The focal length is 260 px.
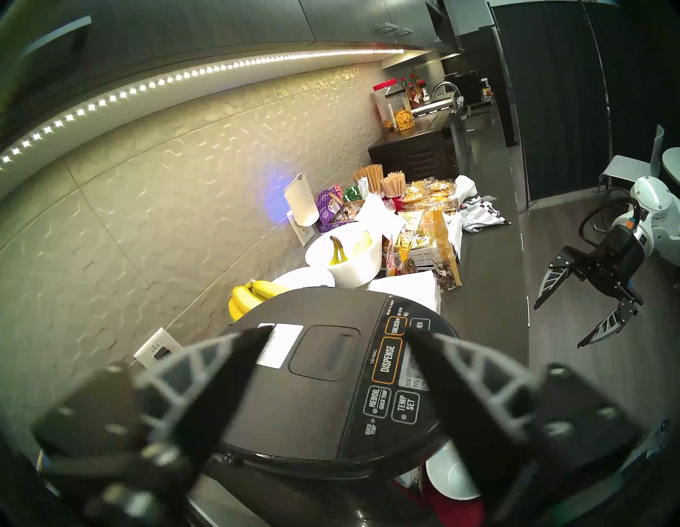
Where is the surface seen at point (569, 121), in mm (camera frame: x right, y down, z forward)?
(1939, -1174, 1742)

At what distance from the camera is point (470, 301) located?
0.631m

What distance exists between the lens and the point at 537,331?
1314 mm

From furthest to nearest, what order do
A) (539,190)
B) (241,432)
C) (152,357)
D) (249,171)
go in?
1. (539,190)
2. (249,171)
3. (152,357)
4. (241,432)

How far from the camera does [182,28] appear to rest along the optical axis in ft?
0.570

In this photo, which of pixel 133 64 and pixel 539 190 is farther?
pixel 539 190

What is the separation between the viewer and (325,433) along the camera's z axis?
0.177 meters

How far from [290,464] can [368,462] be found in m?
0.059

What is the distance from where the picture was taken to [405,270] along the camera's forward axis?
72.9 centimetres

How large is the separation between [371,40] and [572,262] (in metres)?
0.566

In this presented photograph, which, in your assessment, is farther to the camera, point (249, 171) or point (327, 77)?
point (327, 77)

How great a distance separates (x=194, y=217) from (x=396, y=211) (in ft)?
2.311

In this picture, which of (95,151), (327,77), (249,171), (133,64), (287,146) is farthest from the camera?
(327,77)

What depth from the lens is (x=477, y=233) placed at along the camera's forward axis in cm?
84.1

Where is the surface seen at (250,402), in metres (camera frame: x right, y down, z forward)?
(-0.078, 0.126, 0.219)

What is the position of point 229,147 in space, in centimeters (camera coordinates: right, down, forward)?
(-26.5, -27.9, 60.4)

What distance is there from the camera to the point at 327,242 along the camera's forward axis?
2.536 feet

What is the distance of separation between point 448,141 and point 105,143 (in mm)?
1057

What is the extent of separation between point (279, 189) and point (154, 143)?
34.2cm

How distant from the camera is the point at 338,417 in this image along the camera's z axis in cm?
18.3

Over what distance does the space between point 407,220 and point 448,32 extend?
2.586 metres

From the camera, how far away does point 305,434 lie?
0.596 ft
